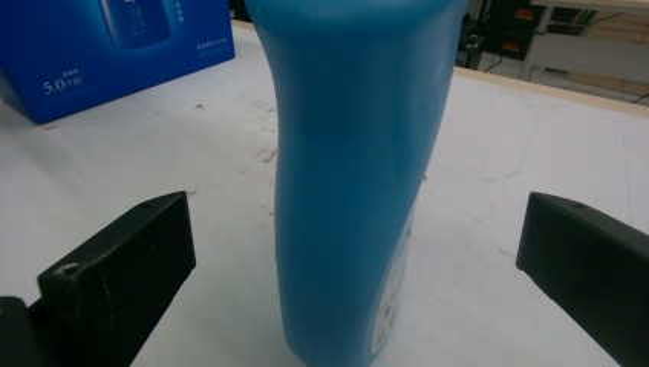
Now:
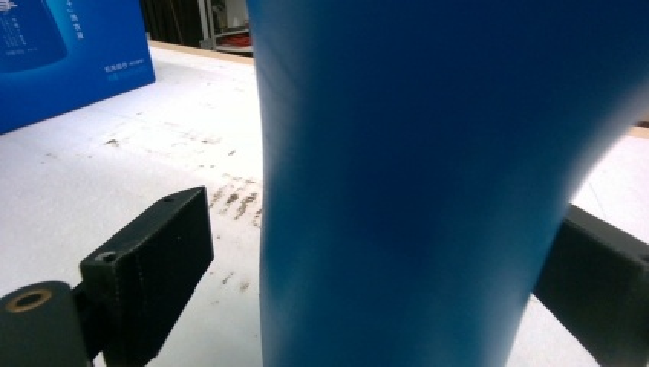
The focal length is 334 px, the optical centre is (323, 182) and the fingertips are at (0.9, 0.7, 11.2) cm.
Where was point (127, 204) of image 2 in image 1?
[208, 153]
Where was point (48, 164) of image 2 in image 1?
[155, 120]
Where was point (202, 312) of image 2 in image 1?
[252, 233]
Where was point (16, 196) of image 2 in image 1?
[133, 141]
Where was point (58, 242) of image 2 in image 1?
[161, 175]
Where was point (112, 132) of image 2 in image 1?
[200, 98]
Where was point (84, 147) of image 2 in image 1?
[180, 109]
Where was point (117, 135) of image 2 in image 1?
[203, 101]
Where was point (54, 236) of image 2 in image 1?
[158, 170]
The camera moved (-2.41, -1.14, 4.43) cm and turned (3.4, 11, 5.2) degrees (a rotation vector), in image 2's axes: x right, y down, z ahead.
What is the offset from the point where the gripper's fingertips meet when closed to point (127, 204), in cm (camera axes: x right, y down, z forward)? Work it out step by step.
In image 1: (208, 153)
Lens distortion: small
Without the rotation = (208, 153) rotated by (-3.4, -11, -5.2) degrees = (129, 186)
Shift in y = 186 − 204 = -18 px
Pixels from centre = 186 − 182 = 4 px
Depth = (focal length × move down − pixels from centre × move ahead) ÷ shift = (334 × (-1.14) − 4 × 4.43) ÷ (-18) = (-380.76 − 17.72) ÷ (-18) = -398.48 ÷ (-18) = 22.1 cm
Right of the camera = (x − centre x) × depth ÷ focal length = (127 − 323) × 22.1 ÷ 334 = -13.0 cm
Down from the camera = (y − centre y) × depth ÷ focal length = (204 − 182) × 22.1 ÷ 334 = 1.5 cm
Offset = (right, down, depth) − fingertips = (-13.0, 1.5, 22.1) − (0.9, 0.7, 11.2) = (-13.9, 0.8, 10.9) cm
Between the fingers? no
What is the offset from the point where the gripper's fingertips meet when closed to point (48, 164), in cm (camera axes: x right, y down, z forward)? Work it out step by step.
In image 1: (155, 120)
Lens distortion: small
Without the rotation = (155, 120) rotated by (-3.4, -11, -5.2) degrees = (62, 154)
Shift in x = 62 − 48 = 14 px
Pixels from centre = 62 − 323 = -261 px
Depth = (focal length × move right − pixels from centre × move ahead) ÷ shift = (334 × (-2.41) − (-261) × 4.43) ÷ 14 = (-804.94 − (-1156.23)) ÷ 14 = 351.29 ÷ 14 = 25.1 cm
Right of the camera ≈ -20.9 cm
Down from the camera ≈ -1.4 cm
Offset = (right, down, depth) − fingertips = (-20.9, -1.4, 25.1) − (0.9, 0.7, 11.2) = (-21.8, -2.1, 13.9) cm
Between the fingers? no
